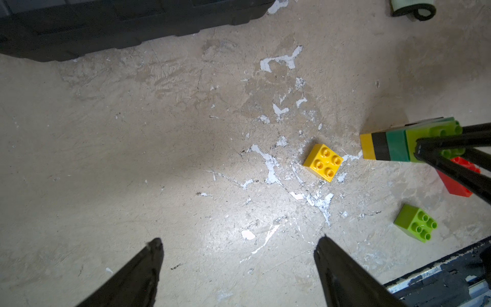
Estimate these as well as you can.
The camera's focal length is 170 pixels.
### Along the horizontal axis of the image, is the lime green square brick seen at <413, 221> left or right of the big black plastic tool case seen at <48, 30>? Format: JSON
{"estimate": "right"}

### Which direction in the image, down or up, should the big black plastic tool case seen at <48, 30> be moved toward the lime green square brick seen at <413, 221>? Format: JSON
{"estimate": "down"}

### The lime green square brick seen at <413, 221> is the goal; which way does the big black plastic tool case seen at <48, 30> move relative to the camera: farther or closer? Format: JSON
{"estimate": "farther"}

